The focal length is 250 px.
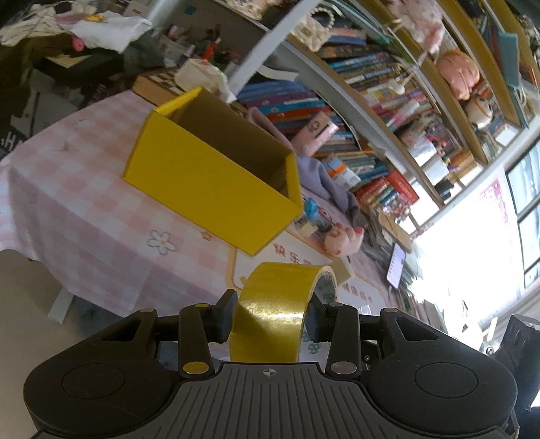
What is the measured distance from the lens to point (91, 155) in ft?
0.938

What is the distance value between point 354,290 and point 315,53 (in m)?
0.702

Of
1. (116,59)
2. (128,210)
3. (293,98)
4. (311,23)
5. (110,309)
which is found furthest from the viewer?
(293,98)

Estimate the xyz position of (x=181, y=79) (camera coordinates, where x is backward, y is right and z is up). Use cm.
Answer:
(-48.9, -21.3, 36.5)

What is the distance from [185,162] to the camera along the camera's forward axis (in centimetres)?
29.2

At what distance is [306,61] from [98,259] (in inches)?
31.97

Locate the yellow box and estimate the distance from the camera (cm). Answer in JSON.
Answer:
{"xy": [216, 182], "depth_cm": 31.0}

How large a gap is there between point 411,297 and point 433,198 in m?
0.482

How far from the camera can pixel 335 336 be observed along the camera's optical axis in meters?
0.077

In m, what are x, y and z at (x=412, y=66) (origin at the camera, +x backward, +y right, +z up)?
(-0.574, 0.448, 0.533)

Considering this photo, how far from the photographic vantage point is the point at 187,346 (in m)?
0.070

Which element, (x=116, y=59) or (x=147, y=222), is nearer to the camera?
(x=147, y=222)

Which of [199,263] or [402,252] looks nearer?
[199,263]

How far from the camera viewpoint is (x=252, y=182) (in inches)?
12.20

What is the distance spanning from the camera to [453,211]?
3.992 ft

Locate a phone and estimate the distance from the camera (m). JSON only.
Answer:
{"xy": [396, 265], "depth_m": 0.760}

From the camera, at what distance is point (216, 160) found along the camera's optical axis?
0.290 m

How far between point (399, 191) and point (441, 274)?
0.948m

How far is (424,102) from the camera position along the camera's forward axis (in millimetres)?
700
